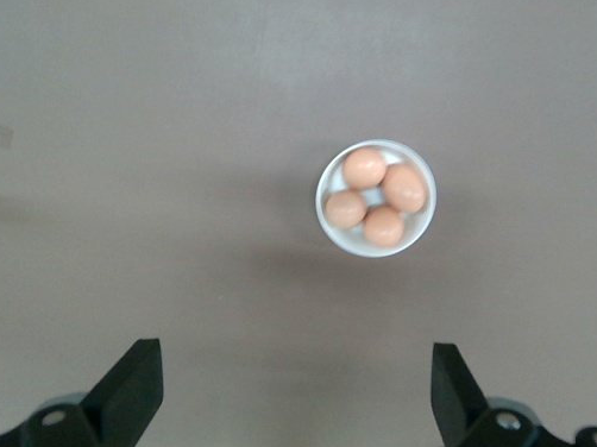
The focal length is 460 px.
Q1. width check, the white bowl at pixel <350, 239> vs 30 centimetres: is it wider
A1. No

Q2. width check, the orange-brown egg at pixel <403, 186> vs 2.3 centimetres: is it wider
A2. Yes

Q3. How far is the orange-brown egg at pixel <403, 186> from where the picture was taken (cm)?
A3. 46.7 centimetres.

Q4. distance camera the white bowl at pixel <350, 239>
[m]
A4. It's 0.483 metres away.

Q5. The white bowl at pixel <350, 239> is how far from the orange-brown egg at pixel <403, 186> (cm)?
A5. 7.9 centimetres

